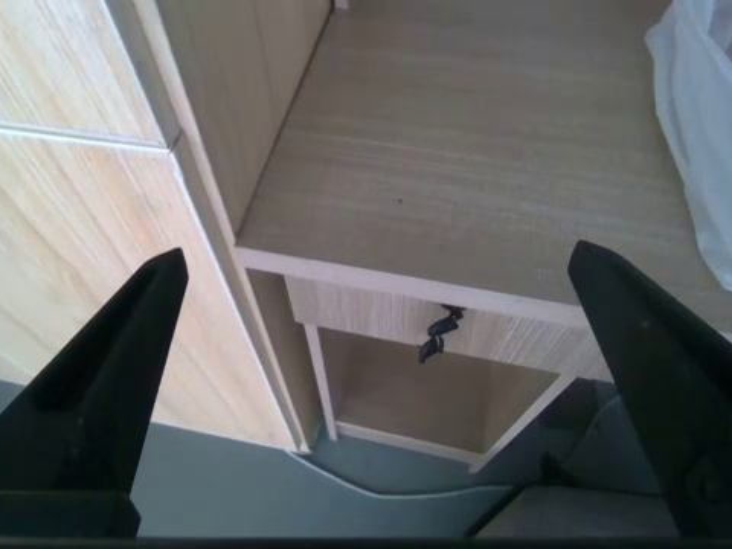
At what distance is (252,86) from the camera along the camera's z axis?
0.357 meters

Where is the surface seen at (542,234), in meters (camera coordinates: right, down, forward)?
(0.131, -0.030, 0.386)

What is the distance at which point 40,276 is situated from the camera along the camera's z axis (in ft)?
1.474

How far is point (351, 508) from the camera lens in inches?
36.25

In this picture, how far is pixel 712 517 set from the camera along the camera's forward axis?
0.280 feet

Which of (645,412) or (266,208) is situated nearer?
(645,412)

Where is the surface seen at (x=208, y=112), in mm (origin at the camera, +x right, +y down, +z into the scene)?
(-96, -98, 295)

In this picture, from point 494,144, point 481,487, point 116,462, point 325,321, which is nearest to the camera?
point 116,462

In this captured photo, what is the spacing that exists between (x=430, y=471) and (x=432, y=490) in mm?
33

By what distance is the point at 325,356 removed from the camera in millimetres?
635

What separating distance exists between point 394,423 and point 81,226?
671mm

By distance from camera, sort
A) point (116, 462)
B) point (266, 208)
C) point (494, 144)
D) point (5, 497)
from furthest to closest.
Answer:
point (494, 144) > point (266, 208) > point (116, 462) > point (5, 497)

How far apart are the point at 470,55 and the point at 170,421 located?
766 millimetres

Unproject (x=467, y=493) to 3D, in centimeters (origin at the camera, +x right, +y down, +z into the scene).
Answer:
(18.8, 41.1, 94.1)

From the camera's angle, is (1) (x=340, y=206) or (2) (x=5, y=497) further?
(1) (x=340, y=206)

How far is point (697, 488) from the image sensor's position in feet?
0.292

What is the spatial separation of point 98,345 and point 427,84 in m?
0.435

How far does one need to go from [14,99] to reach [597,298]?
0.305m

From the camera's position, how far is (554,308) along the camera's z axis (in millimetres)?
358

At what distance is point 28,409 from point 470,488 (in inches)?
38.63

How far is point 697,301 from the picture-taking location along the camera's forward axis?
361 millimetres

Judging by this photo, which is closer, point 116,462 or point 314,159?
point 116,462

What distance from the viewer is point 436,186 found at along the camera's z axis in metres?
0.404
